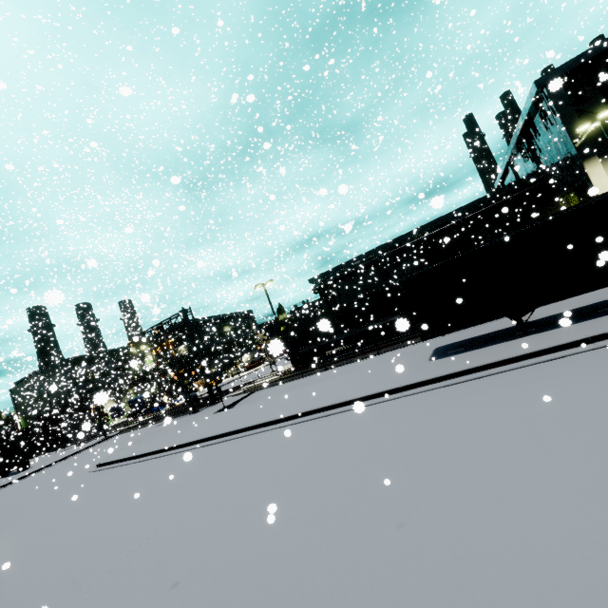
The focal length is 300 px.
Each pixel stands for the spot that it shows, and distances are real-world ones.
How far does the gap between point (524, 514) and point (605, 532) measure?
776mm

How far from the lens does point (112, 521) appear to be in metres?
9.02

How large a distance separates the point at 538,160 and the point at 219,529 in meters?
43.8

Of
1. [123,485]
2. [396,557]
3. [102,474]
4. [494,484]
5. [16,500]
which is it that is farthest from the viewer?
[16,500]

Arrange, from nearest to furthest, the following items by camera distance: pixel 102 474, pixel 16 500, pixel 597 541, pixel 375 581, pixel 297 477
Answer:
1. pixel 597 541
2. pixel 375 581
3. pixel 297 477
4. pixel 102 474
5. pixel 16 500

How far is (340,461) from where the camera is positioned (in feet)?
24.0

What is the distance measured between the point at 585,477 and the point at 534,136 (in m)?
40.4

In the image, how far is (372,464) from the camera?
21.6 ft

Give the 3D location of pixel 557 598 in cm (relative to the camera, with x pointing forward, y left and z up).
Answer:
(284, -236, -274)

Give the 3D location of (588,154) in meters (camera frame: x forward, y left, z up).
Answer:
(24.20, -22.65, 11.91)

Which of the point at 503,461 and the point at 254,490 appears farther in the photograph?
the point at 254,490

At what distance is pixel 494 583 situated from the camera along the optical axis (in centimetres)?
317

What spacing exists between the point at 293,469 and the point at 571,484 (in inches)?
224

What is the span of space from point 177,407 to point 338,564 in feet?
127

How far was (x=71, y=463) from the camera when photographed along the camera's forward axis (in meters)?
25.8

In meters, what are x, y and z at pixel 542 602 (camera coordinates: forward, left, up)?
(2.84, -2.24, -2.79)

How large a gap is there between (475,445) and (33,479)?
33.5m

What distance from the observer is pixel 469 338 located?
1417 cm

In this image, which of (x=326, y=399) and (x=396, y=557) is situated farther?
(x=326, y=399)

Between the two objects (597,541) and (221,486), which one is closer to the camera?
(597,541)

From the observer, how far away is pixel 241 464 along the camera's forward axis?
9.72 m

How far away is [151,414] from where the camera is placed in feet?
142

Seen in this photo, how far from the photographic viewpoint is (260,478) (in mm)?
8055
